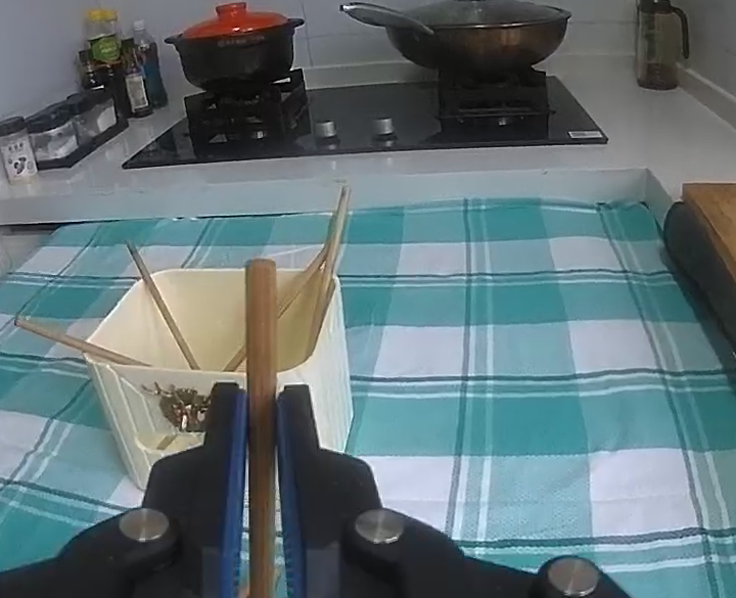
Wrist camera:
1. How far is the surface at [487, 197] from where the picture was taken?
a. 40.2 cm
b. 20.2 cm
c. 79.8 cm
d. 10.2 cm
c
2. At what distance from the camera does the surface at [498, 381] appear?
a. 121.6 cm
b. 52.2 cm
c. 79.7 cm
b
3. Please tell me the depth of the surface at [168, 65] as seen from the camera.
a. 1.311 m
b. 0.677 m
a
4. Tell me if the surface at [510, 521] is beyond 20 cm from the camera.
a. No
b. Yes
b
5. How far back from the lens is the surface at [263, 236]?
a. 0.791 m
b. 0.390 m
a
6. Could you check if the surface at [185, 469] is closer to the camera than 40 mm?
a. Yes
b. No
b
